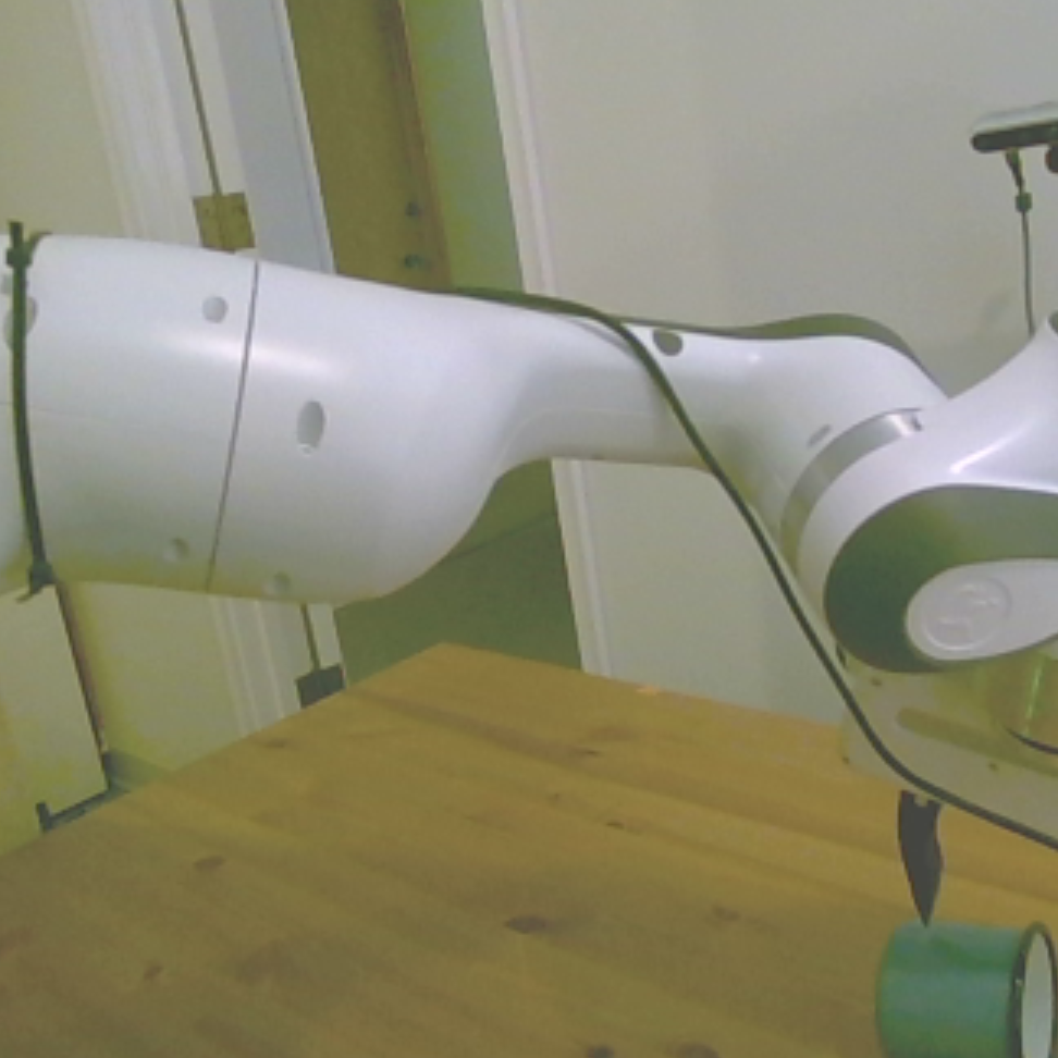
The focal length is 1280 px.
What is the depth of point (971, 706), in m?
0.59
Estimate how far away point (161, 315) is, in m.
0.37
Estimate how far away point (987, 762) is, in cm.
59.8
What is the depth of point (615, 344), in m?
0.51
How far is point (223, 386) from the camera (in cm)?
36.6
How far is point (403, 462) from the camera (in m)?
0.38
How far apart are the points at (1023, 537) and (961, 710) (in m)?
0.16
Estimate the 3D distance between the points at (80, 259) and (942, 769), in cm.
43.8
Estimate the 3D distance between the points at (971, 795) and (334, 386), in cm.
38.6
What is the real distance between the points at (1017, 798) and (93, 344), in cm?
44.8
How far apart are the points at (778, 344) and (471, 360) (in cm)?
18.2
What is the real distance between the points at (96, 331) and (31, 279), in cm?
2.4
